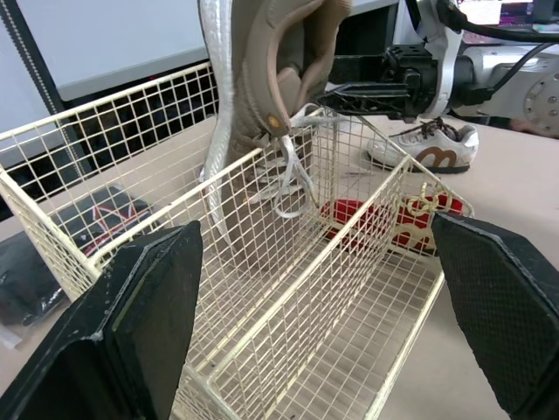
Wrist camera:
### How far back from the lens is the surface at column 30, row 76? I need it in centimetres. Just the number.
62

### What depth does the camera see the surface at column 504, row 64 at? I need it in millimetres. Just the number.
273

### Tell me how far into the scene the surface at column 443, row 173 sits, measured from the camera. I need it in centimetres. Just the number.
53

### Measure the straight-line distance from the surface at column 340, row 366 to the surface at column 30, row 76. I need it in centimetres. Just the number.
71

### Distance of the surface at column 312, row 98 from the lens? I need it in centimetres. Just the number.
26

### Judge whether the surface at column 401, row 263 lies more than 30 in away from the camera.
nope

